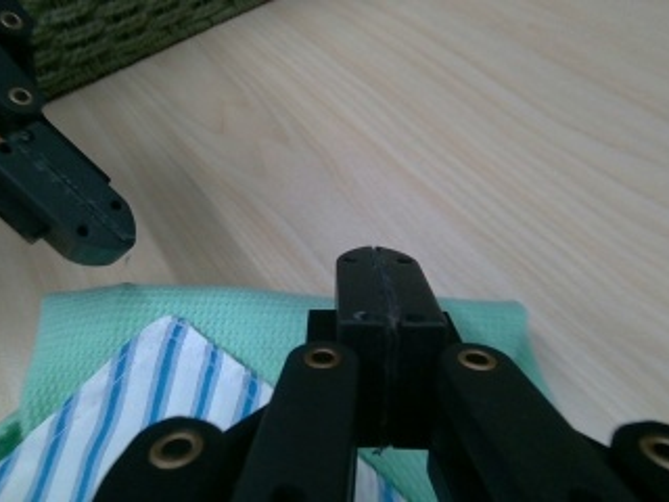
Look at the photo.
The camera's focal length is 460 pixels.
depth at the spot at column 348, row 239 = 19.1 centimeters
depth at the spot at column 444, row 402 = 6.5 centimeters
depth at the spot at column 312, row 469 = 4.8 centimeters
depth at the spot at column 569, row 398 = 15.0 centimeters
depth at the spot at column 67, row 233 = 12.4 centimeters
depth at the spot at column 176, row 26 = 27.6 centimeters
